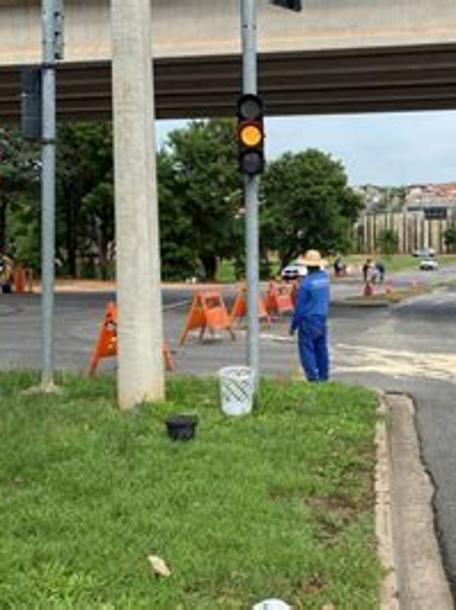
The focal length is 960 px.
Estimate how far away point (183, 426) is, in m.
7.61
